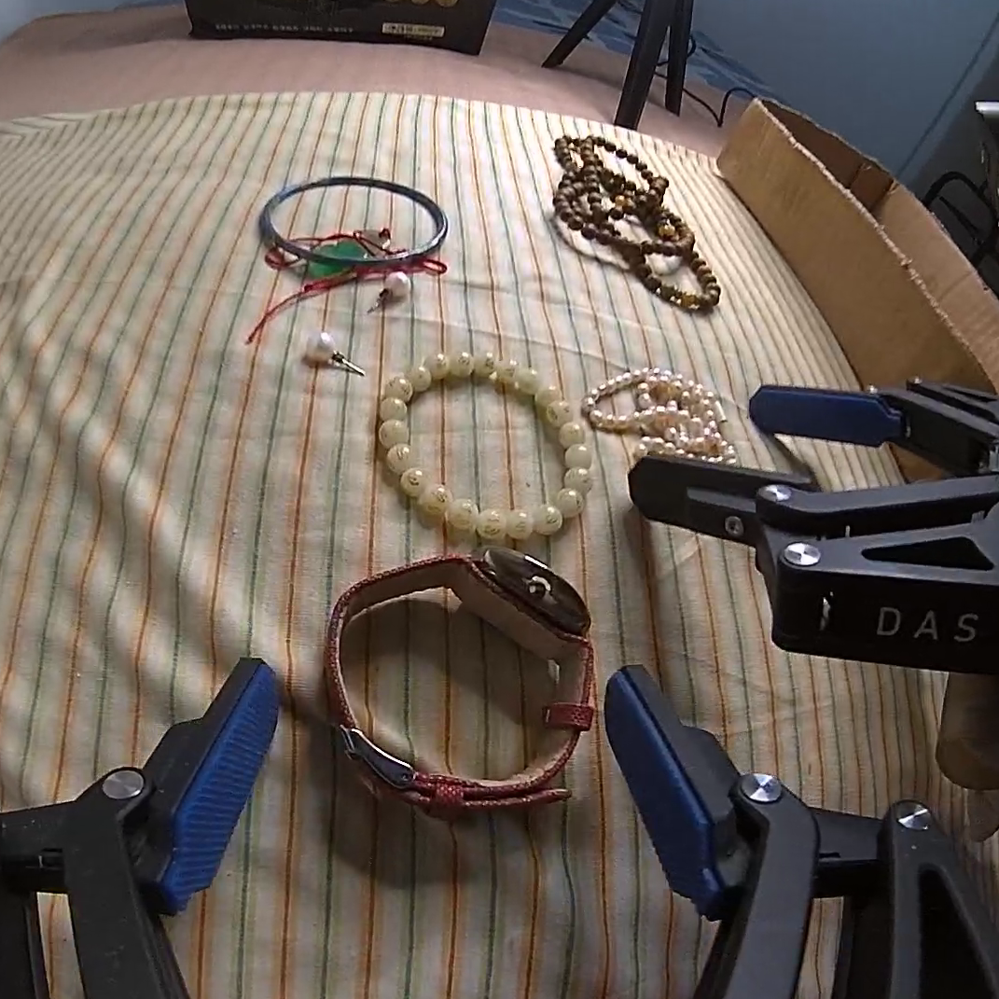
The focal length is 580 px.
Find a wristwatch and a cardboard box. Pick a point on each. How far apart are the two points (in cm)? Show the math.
Wristwatch: at (508, 588), depth ≈ 12.1 cm
Cardboard box: at (908, 306), depth ≈ 17.0 cm
Difference across the image ≈ 21.4 cm
Depth difference = 17.0 − 12.1 = 4.9 cm
Distance = √(difference across the image² + depth difference²) = √(21.4² + 4.9²) = 22.0 cm
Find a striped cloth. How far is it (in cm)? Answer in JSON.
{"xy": [6, 492], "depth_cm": 12.6}
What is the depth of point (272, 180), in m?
0.203
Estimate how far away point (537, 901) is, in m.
0.107
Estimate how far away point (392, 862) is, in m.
0.108
